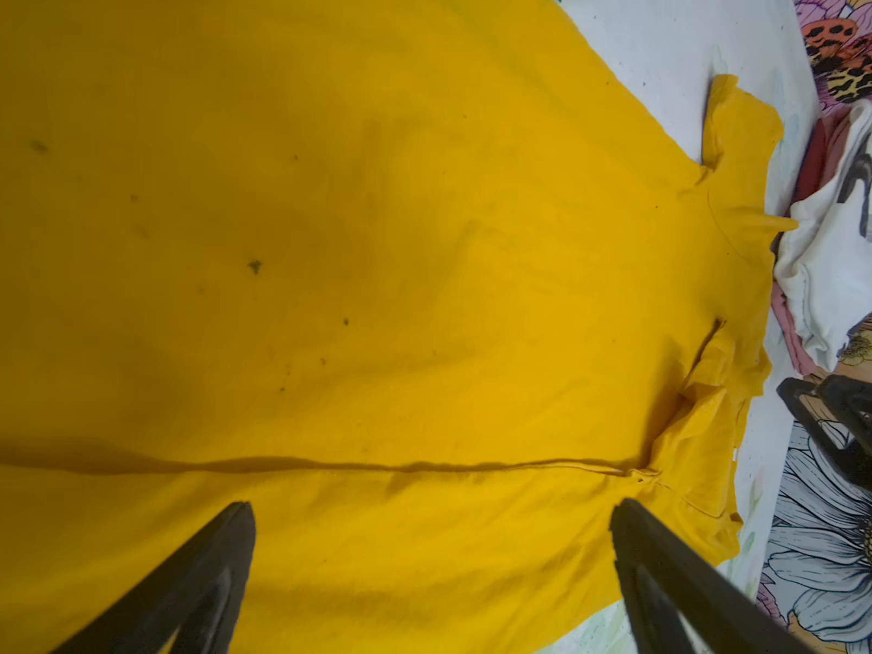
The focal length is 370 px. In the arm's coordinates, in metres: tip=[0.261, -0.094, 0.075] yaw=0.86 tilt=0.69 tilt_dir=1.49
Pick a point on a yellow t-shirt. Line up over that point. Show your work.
Yellow t-shirt: pixel (337, 266)
Going straight down, the gripper lands at: (342, 439)
Error right in the image ≈ -0.002 m
Error up in the image ≈ 0.063 m
Image right, in the arm's axes = (cos(yaw), sin(yaw)) = (cos(0.86), sin(0.86)) = (0.652, 0.758)
Image up, in the arm's axes = (-sin(yaw), cos(yaw)) = (-0.758, 0.652)
Move = error right * image right + error up * image up = -0.002 * (0.652, 0.758) + 0.063 * (-0.758, 0.652) = (-0.049, 0.040) m
New position = tip + move = (0.261, -0.094) + (-0.049, 0.040) = (0.212, -0.054) m
Distance to move = sqrt((-0.049)^2 + 0.040^2) = 0.063 m
Already lined up (within 0.02 m)? 0.063 >= 0.02, so no
